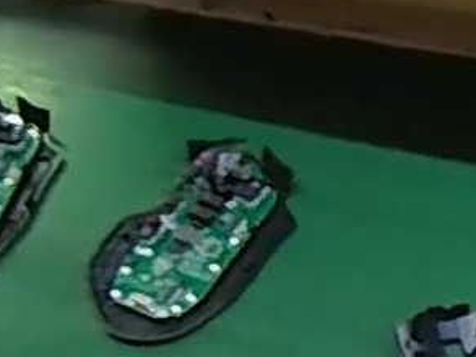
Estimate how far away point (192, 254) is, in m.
0.521
